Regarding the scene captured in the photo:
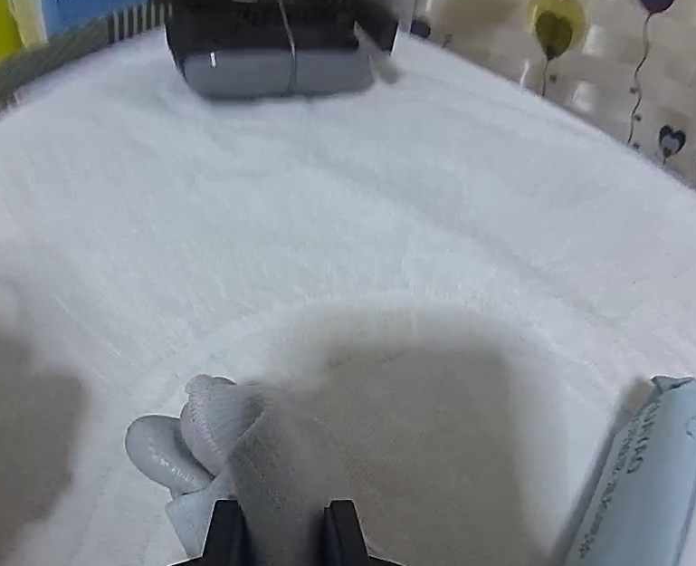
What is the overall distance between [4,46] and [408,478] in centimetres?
48.9

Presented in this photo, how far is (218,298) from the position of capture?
240 millimetres

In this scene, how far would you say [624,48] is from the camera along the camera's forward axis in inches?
18.34

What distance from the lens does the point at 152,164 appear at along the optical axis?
0.30 metres

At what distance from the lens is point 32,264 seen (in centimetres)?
24.4

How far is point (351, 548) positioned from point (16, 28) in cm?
51.0

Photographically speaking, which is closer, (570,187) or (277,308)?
(277,308)

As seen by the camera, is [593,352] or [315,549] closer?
[315,549]

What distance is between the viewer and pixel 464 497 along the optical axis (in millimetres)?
190

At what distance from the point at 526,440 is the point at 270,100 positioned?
0.27 metres

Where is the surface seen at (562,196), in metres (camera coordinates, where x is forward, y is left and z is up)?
(0.328, -0.134, 0.057)

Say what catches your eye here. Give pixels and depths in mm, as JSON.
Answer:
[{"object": "white sock", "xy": [254, 487], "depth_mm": 106}]

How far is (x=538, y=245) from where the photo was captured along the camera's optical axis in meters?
0.29

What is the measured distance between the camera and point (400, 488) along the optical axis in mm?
190

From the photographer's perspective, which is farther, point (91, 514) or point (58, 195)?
point (58, 195)

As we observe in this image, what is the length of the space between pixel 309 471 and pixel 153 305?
0.486 ft

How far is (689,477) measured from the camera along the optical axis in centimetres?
14.1

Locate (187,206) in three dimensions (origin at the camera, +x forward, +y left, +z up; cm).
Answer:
(28.1, 8.2, 4.1)
